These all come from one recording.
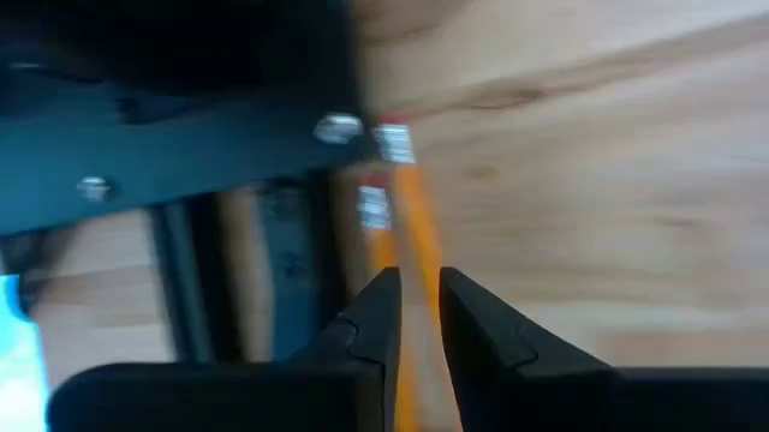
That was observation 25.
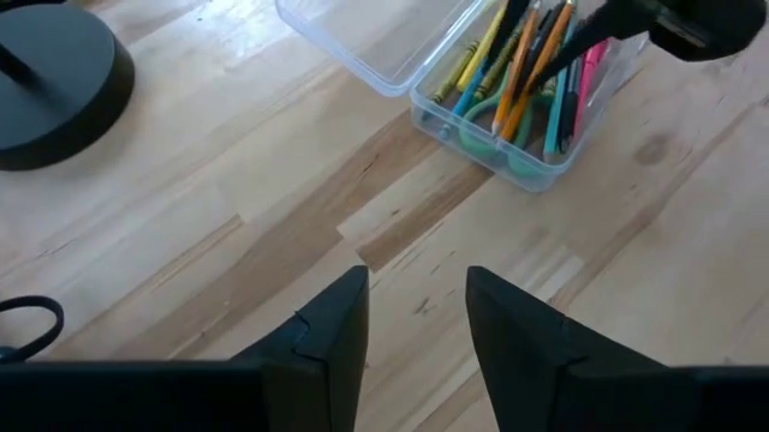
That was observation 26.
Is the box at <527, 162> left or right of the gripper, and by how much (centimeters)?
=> 9.5 centimetres right
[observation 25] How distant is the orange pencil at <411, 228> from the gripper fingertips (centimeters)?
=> Approx. 5.4 centimetres
